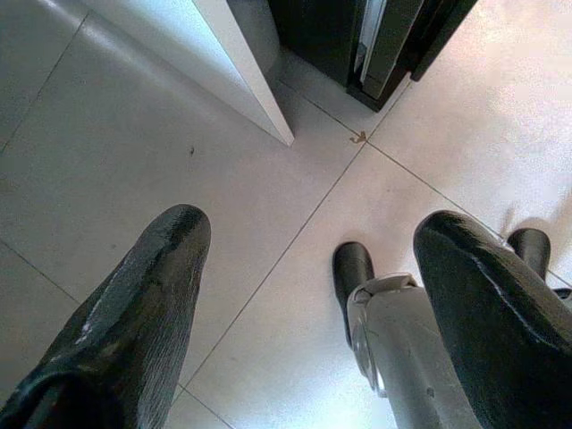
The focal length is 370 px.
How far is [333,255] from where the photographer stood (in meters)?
0.636

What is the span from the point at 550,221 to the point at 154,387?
0.709 m

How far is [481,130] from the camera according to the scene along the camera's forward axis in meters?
0.614

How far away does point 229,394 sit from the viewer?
660 millimetres

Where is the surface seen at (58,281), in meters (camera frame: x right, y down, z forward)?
(-0.453, 0.133, 0.706)

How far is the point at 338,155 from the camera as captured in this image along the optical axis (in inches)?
25.09

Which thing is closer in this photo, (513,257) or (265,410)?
(513,257)

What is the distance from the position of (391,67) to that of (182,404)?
2.195 feet

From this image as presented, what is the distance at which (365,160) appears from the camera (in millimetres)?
632

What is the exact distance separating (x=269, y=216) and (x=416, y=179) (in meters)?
0.262

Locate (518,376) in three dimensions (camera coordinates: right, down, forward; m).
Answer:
(0.039, 0.028, 0.062)

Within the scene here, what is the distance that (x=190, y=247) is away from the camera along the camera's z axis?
8.5 centimetres

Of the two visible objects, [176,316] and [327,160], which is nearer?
[176,316]

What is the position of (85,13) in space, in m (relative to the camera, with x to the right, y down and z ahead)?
(-0.398, -0.388, 0.702)

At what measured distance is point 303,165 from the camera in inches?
25.33

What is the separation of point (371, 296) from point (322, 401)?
30.8 centimetres

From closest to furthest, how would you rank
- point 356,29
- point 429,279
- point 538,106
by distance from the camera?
1. point 429,279
2. point 356,29
3. point 538,106

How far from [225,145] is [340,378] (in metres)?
0.461

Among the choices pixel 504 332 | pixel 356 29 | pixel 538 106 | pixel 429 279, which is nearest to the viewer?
pixel 504 332

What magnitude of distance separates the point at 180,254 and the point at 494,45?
71.3cm

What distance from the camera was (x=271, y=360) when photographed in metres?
0.650

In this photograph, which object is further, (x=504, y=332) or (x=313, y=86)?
(x=313, y=86)

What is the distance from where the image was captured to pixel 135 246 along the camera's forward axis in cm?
7.7
